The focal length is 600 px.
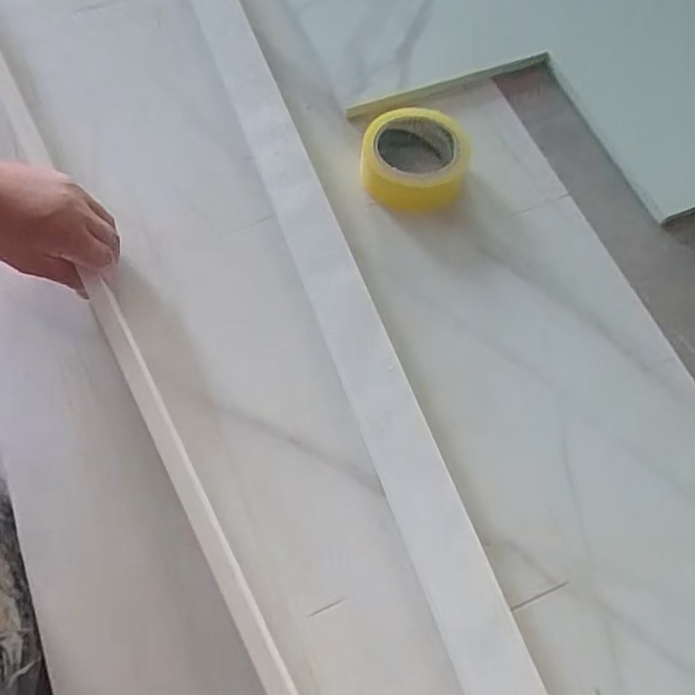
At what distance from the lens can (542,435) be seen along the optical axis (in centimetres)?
53.8

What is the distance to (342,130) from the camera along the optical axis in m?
0.61

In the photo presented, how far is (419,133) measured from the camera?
59.0 centimetres

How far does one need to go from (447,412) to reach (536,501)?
0.10m

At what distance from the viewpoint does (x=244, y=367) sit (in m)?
0.53

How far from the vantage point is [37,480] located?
1.571ft

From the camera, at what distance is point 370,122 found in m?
0.61

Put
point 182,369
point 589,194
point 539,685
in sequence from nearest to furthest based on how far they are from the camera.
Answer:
point 539,685 < point 182,369 < point 589,194

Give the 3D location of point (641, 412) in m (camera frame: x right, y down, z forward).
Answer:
(0.263, 0.059, 0.540)

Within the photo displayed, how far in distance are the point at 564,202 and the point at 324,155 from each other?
25.0 cm

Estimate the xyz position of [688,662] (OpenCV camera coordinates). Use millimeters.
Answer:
(264, 243, 466)

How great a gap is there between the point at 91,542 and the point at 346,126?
448 millimetres

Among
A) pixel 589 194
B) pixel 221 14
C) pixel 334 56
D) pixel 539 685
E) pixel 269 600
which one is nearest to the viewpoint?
pixel 539 685

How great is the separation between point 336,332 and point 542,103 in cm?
36.4

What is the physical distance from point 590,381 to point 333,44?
1.768 ft

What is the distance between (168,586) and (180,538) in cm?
3.5

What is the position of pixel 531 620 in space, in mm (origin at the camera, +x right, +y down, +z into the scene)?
(144, 214, 472)

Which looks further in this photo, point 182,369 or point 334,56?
point 334,56

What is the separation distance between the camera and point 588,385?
1.802 ft

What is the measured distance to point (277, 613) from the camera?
0.47 meters

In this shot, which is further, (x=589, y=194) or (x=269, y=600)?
(x=589, y=194)

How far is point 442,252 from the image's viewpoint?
0.58 m

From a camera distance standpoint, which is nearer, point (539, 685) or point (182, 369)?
point (539, 685)
